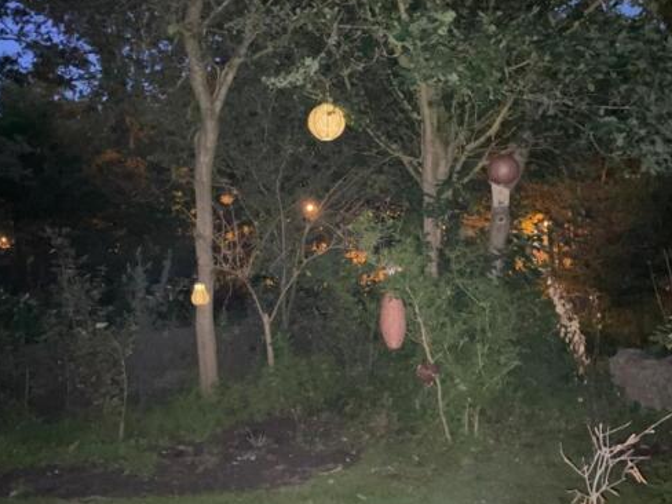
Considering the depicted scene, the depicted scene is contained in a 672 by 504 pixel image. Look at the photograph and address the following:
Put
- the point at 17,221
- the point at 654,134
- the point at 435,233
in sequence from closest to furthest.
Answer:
the point at 654,134, the point at 435,233, the point at 17,221

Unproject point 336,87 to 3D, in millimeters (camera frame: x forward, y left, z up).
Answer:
(9405, -8, 1845)

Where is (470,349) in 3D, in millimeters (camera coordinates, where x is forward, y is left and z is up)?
(7560, -1208, -873)

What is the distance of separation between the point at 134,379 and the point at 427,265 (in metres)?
4.51

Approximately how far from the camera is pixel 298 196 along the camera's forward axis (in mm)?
11061

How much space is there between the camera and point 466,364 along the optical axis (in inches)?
292

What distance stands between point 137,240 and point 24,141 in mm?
3239

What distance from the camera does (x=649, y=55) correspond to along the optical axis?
7106 millimetres

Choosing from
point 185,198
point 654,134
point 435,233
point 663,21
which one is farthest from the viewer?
point 185,198

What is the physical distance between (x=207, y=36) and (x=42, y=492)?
5.89 meters

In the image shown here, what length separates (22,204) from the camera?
715 inches

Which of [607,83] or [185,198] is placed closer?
[607,83]

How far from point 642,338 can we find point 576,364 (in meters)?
2.85

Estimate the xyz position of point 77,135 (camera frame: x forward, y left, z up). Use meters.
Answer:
(19.91, 6.10, 2.75)

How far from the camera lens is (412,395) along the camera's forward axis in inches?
329

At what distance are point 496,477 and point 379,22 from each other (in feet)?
13.8

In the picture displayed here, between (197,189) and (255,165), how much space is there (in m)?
1.61

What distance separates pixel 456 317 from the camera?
7.51m

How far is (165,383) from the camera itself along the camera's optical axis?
1047 cm

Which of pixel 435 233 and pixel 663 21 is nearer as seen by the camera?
pixel 435 233

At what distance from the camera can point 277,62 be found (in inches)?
389

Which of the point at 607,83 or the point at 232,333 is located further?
the point at 232,333

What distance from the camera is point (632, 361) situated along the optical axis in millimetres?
9145
